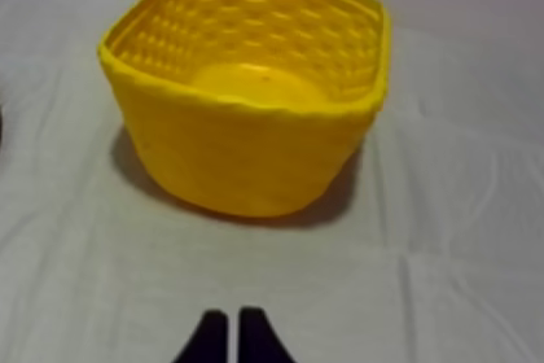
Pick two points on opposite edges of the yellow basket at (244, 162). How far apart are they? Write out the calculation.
True size ≈ 15.4 cm
Opposite edges: (118, 103), (382, 103)
Apparent size = 382 − 118 = 264 px
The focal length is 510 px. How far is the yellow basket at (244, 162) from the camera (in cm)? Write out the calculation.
Distance from the camera = focal length × true size ÷ apparent size = 510 × 15.4 ÷ 264 = 29.8 cm
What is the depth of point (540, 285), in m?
0.342
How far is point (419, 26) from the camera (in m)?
0.591
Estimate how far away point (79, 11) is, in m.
0.514
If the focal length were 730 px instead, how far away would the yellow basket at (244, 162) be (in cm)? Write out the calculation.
Distance from the camera = focal length × true size ÷ apparent size = 730 × 15.4 ÷ 264 = 42.6 cm
